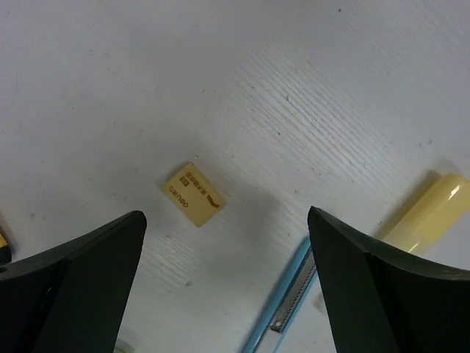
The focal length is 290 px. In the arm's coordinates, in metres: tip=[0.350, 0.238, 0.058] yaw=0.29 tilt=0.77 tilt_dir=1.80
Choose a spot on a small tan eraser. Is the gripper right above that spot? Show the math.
Small tan eraser: pixel (188, 189)
Spot straight below the gripper: (225, 208)
Error right in the picture: about -0.022 m
Error up in the picture: about 0.012 m
Picture right, in the arm's axes = (cos(yaw), sin(yaw)) = (cos(0.29), sin(0.29)) = (0.958, 0.286)
Picture up, in the arm's axes = (-sin(yaw), cos(yaw)) = (-0.286, 0.958)
Move = error right * picture right + error up * picture up = -0.022 * (0.958, 0.286) + 0.012 * (-0.286, 0.958) = (-0.025, 0.005) m
Target = tip + move = (0.350, 0.238) + (-0.025, 0.005) = (0.325, 0.243) m
Length of the move = sqrt((-0.025)^2 + 0.005^2) = 0.025 m
Lined up (within 0.02 m)? 0.025 >= 0.02, so no
